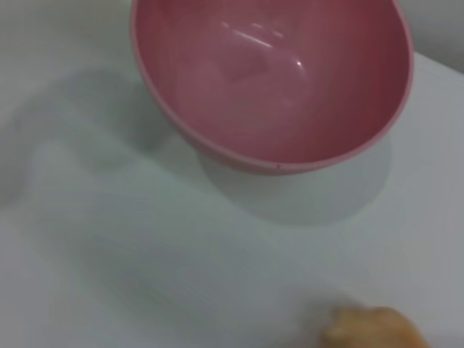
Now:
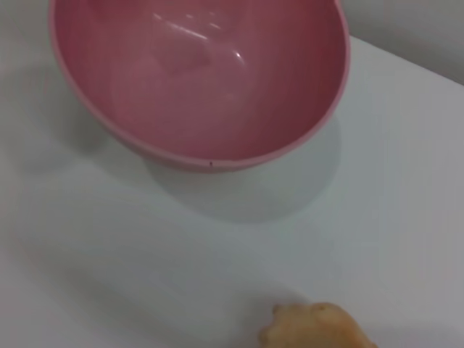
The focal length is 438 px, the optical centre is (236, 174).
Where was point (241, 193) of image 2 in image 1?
[295, 196]
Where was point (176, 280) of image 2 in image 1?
[232, 275]
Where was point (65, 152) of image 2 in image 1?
[131, 149]
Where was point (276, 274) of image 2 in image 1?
[328, 276]
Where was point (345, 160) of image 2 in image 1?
[398, 169]
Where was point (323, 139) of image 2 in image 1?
[376, 147]
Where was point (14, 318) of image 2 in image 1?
[83, 301]
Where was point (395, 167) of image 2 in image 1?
[448, 178]
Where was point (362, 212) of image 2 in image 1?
[414, 221]
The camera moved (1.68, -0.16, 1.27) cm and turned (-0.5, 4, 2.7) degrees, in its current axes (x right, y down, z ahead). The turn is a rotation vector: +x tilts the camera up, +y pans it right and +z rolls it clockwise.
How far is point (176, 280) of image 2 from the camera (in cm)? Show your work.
Match in image 1: (232, 275)
Lens distortion: small
With the camera's turn undone = (232, 275) rotated by (0.5, -4, -2.7) degrees = (206, 272)
Shift in x = 206 - 176 = 30 px
Pixels from centre = 206 - 236 = -30 px
Depth = (focal length * move right - pixels from centre * move ahead) / shift = (438 * 1.68 - (-30) * 1.27) / 30 = (735.84 - (-38.1)) / 30 = 773.94 / 30 = 25.8 cm
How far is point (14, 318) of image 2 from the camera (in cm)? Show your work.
Match in image 1: (83, 301)
Lens distortion: small
With the camera's turn undone = (83, 301) rotated by (0.5, -4, -2.7) degrees = (55, 308)
Shift in x = 55 - 14 = 41 px
Pixels from centre = 55 - 236 = -181 px
Depth = (focal length * move right - pixels from centre * move ahead) / shift = (438 * 1.68 - (-181) * 1.27) / 41 = (735.84 - (-229.87)) / 41 = 965.71 / 41 = 23.6 cm
